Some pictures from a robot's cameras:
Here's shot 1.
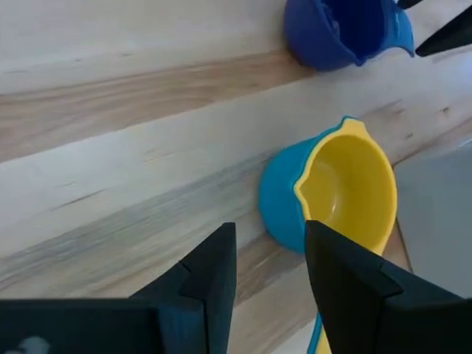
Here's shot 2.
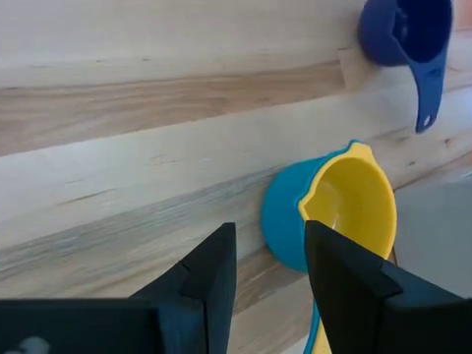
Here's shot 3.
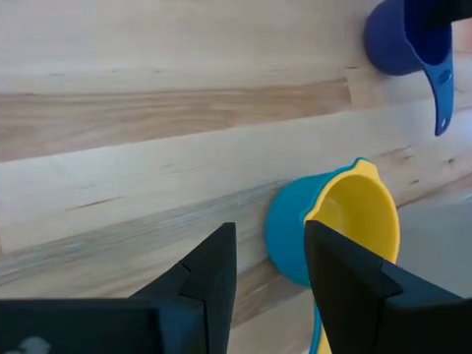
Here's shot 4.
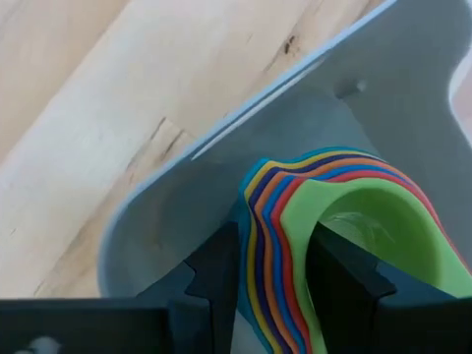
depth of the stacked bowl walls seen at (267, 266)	93 millimeters
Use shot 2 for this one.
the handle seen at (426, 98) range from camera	282 millimeters
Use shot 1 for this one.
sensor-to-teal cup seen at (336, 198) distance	242 millimeters
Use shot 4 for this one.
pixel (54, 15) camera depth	134 millimeters
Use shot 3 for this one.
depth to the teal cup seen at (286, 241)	204 millimeters
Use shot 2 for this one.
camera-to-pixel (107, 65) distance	182 millimeters
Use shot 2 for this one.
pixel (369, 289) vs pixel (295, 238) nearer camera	Pixel (369, 289)
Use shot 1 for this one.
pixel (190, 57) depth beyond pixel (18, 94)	46 millimeters
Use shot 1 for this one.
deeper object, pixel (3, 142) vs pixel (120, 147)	Pixel (120, 147)
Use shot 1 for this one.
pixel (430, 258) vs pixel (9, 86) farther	Pixel (430, 258)
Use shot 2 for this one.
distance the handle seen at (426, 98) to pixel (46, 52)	293 millimeters
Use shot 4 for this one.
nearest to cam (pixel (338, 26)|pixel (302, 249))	Pixel (302, 249)
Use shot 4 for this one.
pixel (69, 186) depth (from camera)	142 millimeters
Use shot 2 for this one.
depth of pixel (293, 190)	197 millimeters
